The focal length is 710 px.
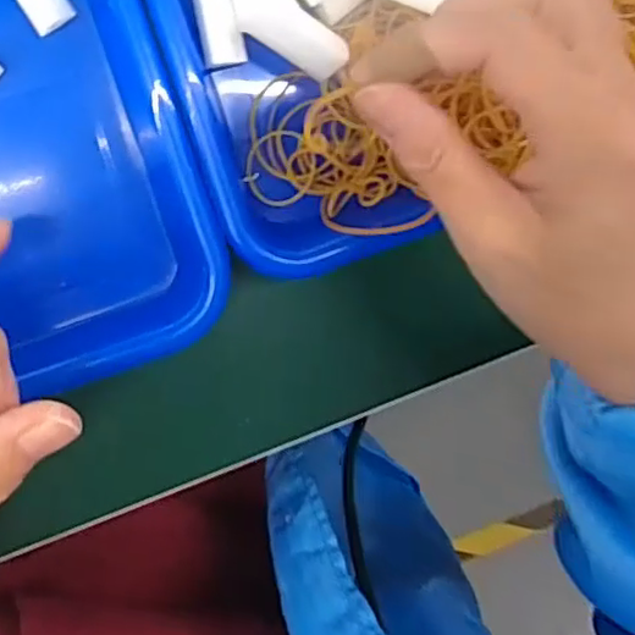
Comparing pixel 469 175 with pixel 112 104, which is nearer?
pixel 469 175

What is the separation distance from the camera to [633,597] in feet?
0.97

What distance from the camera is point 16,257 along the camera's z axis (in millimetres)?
291

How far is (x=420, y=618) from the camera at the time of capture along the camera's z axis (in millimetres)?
355

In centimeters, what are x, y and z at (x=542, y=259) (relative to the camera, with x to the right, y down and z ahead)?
(6.4, -2.1, 23.3)

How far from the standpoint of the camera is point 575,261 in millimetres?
230

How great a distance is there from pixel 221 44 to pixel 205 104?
2.8cm

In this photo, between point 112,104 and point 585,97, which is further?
point 112,104

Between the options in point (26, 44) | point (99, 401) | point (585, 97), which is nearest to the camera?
point (585, 97)

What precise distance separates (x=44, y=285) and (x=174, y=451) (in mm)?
94

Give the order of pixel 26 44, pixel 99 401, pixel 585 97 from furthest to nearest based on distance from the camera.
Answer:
pixel 99 401, pixel 26 44, pixel 585 97

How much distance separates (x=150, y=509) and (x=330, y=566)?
0.11m

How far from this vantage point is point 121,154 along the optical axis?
29.5 centimetres

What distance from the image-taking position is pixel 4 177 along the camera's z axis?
0.28m

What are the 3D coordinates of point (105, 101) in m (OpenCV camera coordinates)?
(-0.091, -0.093, 0.288)

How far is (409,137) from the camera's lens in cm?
22.9

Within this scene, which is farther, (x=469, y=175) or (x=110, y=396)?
(x=110, y=396)

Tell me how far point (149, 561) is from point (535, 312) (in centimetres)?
22.6

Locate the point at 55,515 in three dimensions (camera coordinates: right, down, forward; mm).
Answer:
(-117, 85, 324)

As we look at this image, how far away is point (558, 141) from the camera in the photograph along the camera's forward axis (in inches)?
8.43

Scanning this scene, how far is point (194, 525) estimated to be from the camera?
14.96 inches

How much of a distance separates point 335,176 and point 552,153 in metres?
0.12
